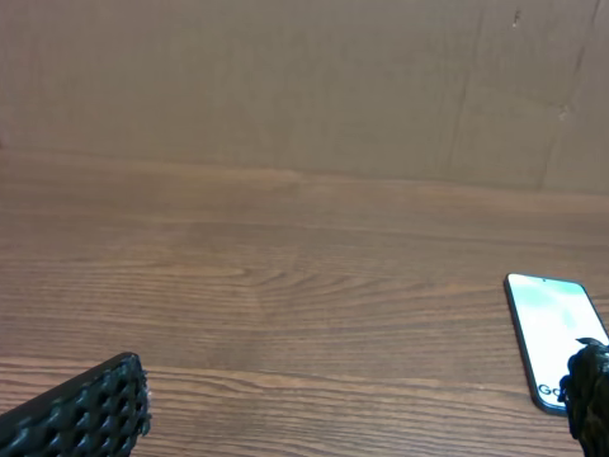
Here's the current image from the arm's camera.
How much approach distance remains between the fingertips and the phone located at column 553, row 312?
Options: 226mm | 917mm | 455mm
226mm
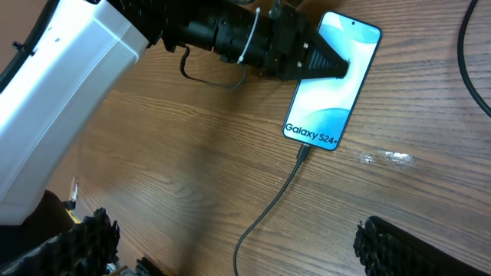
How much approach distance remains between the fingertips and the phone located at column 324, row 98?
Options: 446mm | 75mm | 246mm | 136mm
246mm
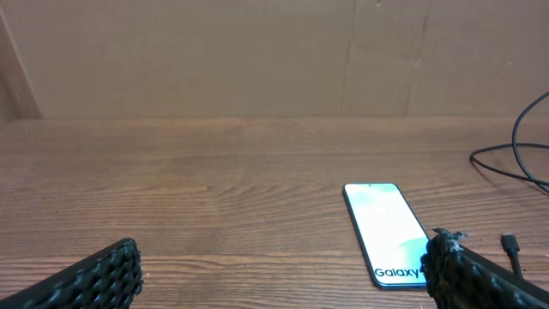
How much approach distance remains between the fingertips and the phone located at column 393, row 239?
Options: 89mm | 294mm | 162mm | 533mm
162mm
